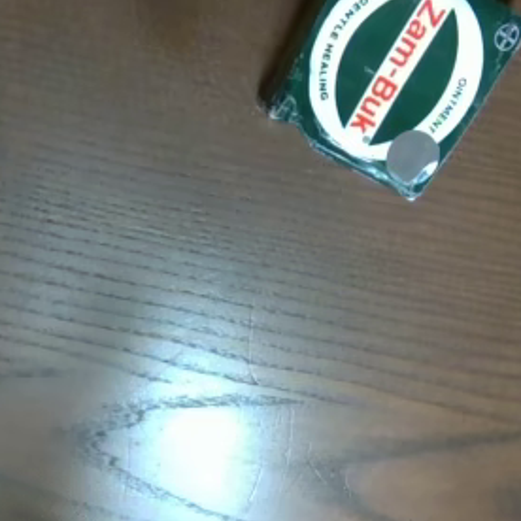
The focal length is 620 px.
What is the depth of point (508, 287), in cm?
25.1
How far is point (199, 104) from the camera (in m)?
0.217
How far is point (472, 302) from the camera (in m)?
0.253
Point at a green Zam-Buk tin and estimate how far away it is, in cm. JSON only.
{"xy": [406, 48], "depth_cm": 18.7}
